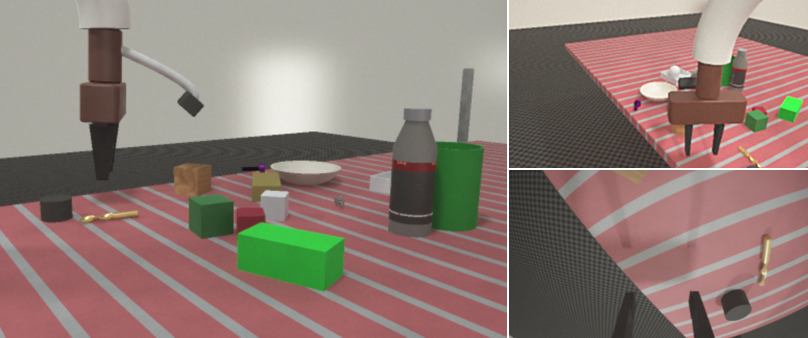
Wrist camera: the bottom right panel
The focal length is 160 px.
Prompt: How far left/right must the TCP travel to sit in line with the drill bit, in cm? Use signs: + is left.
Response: -11.2

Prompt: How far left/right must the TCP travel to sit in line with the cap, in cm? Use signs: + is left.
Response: -8.9

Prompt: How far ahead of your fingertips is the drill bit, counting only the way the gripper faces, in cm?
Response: 2.3

